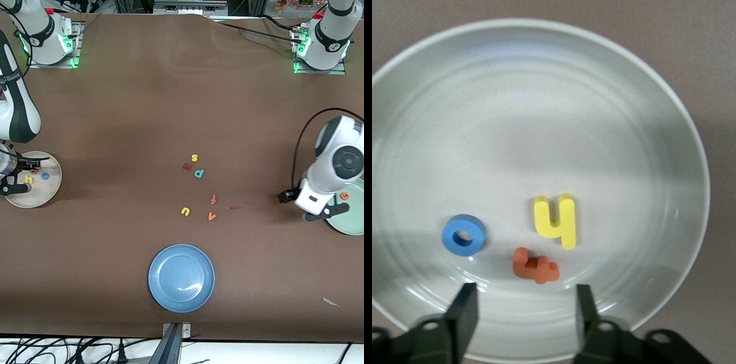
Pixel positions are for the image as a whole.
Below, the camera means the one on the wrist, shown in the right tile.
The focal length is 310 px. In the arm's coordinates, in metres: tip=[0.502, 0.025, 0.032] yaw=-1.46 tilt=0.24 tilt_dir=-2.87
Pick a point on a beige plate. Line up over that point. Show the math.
Beige plate: pixel (398, 134)
Where the gripper would land: (529, 271)
Offset right in the picture ≈ -0.065 m
Offset up in the picture ≈ 0.086 m
Picture right, in the arm's axes = (cos(yaw), sin(yaw)) = (cos(-1.46), sin(-1.46)) = (0.111, -0.994)
Picture up, in the arm's axes = (-sin(yaw), cos(yaw)) = (0.994, 0.111)
Move = offset right × picture right + offset up × picture up = -0.065 × (0.111, -0.994) + 0.086 × (0.994, 0.111) = (0.078, 0.074) m
New position = tip + move = (0.502, 0.025) + (0.078, 0.074) = (0.580, 0.099) m
Distance to move = √(0.078² + 0.074²) = 0.108 m
Lined up already (within 0.02 m)? 0.108 ≥ 0.02, so no
